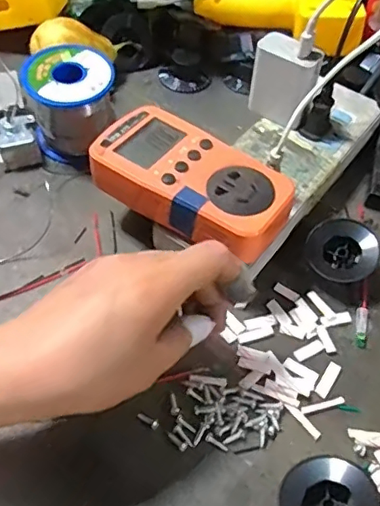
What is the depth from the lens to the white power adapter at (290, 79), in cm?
41.1
